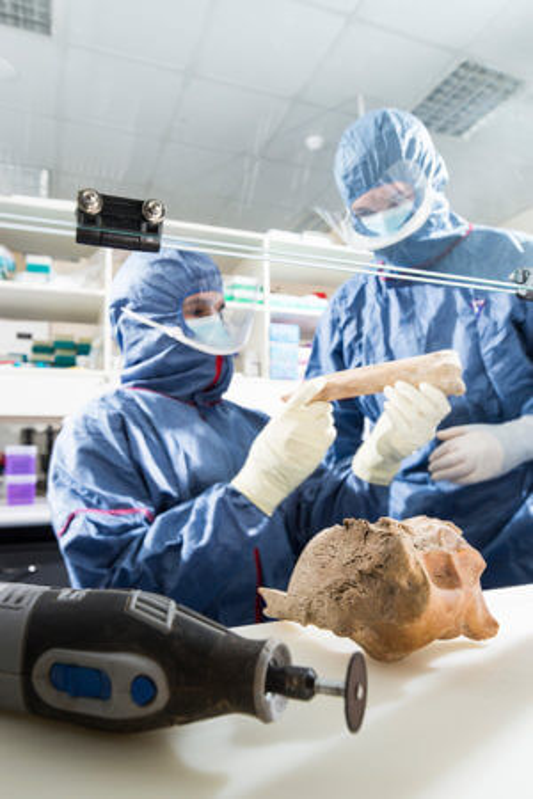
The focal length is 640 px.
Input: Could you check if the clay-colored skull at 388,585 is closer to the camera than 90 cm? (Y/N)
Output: Y.
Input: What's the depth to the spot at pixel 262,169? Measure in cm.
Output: 79.6 cm.
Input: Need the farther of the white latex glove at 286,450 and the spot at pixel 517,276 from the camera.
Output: The white latex glove at 286,450.
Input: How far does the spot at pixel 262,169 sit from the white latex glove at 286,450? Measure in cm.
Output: 35.3 cm.
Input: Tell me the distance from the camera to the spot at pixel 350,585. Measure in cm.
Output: 48.1 cm.
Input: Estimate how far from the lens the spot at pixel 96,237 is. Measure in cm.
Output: 48.4 cm.
